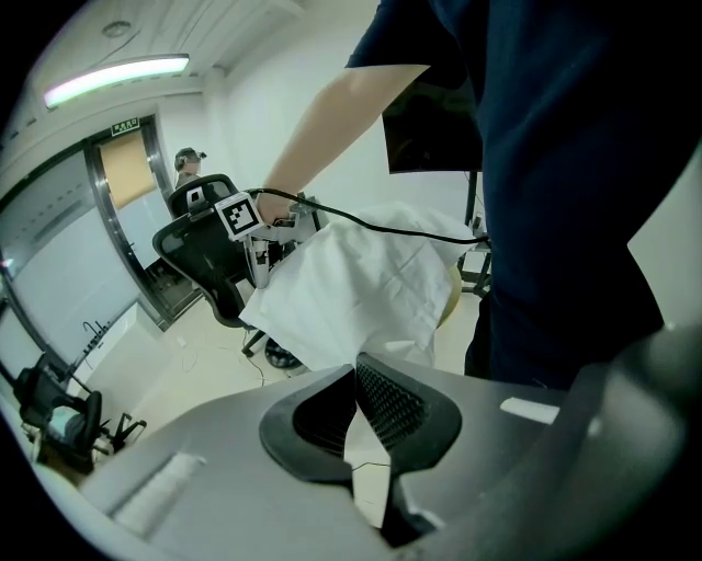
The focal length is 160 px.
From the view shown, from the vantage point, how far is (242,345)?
1.206 metres

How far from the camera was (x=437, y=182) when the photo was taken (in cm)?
107.6

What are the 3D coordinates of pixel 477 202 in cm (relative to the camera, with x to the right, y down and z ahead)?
(91.8, -54.3, 100.6)

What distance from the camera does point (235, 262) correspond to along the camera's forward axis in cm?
70.9

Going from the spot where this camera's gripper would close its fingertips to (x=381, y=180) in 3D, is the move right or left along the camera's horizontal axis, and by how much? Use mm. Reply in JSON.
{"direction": "right", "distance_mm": 213}

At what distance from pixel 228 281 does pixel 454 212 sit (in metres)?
1.546

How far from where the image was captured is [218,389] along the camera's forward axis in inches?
34.84

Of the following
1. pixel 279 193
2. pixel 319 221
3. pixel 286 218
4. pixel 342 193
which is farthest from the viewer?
pixel 319 221

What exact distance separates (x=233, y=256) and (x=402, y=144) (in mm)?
1000

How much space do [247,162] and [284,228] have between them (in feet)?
6.993

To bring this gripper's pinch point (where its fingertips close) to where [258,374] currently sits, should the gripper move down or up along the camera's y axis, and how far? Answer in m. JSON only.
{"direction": "down", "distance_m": 0.666}

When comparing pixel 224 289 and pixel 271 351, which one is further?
pixel 271 351

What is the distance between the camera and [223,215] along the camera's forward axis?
23.7 cm

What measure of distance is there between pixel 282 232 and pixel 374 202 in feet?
4.000

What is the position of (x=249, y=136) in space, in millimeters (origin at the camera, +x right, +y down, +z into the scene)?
(-1193, -1588, 1368)

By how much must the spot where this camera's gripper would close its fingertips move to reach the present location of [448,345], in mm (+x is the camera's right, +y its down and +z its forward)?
(613, 415, 852)

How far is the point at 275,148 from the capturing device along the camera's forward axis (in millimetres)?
1373

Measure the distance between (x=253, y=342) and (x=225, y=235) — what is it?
2.949ft

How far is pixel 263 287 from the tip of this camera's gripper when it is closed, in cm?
30.4

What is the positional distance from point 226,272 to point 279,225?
23.65 inches

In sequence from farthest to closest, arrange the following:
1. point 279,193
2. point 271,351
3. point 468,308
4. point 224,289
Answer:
point 468,308
point 271,351
point 224,289
point 279,193

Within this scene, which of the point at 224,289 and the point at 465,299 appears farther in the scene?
the point at 465,299

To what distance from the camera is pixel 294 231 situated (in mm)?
355

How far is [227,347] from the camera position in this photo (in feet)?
3.918

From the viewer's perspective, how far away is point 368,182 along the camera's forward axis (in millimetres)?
1289

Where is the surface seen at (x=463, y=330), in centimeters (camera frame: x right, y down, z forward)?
(77.5, 39.4, 102.0)

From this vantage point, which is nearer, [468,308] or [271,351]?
[271,351]
